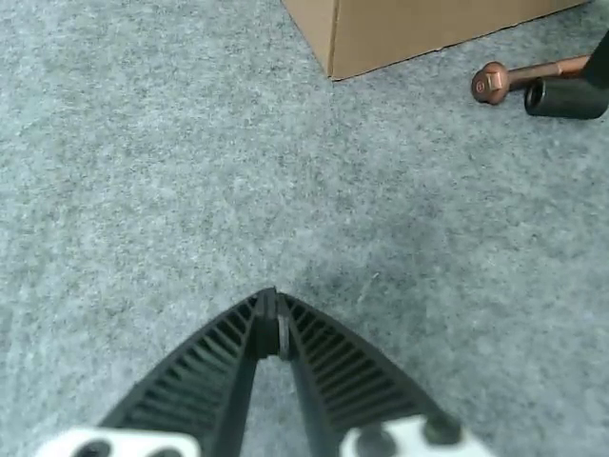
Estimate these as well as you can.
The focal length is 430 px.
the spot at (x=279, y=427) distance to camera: 6 in.
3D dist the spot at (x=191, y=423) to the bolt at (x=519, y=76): 9 in.
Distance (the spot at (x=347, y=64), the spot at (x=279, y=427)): 7 in.
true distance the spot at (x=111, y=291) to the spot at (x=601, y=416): 8 in.
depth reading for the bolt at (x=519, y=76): 9 in.
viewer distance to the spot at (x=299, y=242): 8 in.
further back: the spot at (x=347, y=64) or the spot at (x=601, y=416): The spot at (x=347, y=64).
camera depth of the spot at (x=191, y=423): 3 in.
